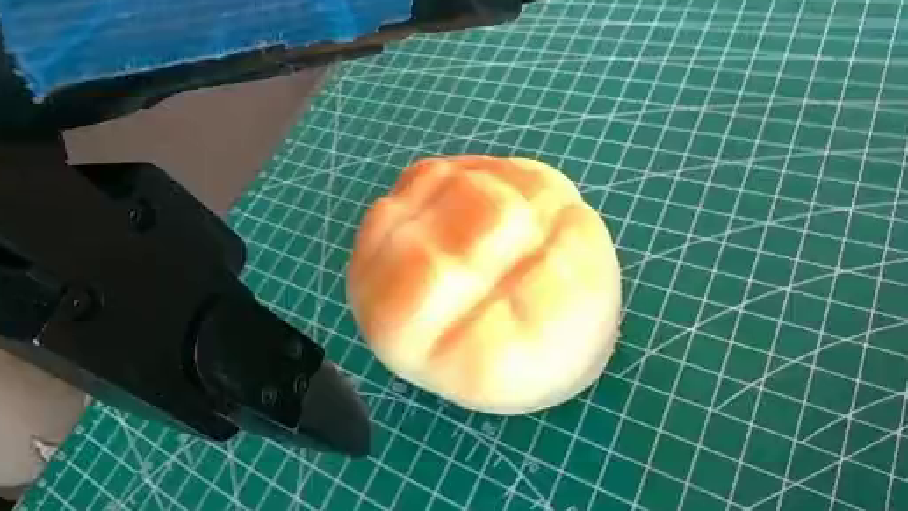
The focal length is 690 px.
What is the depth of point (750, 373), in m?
0.18
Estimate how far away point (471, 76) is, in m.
0.29
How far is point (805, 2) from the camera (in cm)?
24.8
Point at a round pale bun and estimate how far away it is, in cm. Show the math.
Position in the image: (483, 281)
Edges: (346, 285), (620, 285)
Apparent span = 620 − 346 = 274 px
True span ≈ 7.4 cm
Depth = focal length × true span / apparent span = 690 × 7.4 / 274 = 18.6 cm
